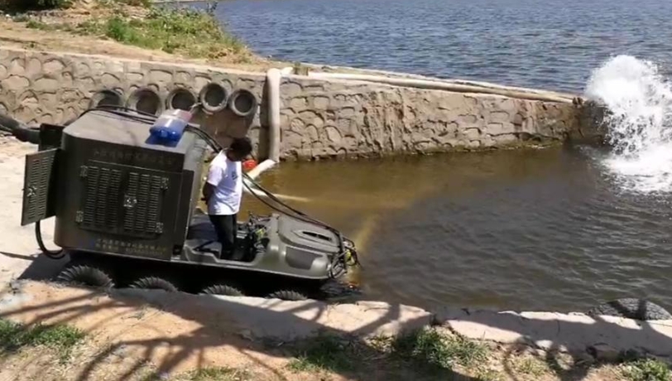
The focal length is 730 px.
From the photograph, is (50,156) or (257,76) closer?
(50,156)

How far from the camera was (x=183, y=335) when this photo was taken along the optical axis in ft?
16.7

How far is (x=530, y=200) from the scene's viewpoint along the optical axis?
11.1 metres

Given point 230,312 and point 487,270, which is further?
point 487,270

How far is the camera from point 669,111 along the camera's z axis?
596 inches

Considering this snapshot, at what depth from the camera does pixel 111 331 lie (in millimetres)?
5109

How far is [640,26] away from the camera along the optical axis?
118 feet

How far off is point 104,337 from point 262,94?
8.03 m

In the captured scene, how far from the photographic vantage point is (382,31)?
118 ft

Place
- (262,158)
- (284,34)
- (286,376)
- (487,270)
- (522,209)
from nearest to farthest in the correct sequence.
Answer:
(286,376) < (487,270) < (522,209) < (262,158) < (284,34)

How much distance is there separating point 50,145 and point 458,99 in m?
8.47

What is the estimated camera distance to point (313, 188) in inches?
453

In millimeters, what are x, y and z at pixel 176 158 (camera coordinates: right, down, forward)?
(-1288, -258, 5891)

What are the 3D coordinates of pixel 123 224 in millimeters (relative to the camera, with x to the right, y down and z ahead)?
(-1780, 288, 6118)

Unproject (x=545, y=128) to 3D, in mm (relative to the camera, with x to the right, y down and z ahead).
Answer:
(4029, -1184, 13921)

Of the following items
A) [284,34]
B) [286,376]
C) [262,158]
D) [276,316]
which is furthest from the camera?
[284,34]

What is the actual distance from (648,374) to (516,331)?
0.95 meters

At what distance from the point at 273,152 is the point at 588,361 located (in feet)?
27.3

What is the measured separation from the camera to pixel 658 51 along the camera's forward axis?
83.1 ft

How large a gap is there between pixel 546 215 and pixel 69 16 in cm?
1284

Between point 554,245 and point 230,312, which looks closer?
point 230,312

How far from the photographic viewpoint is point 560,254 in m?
8.94

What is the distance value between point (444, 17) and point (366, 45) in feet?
56.7
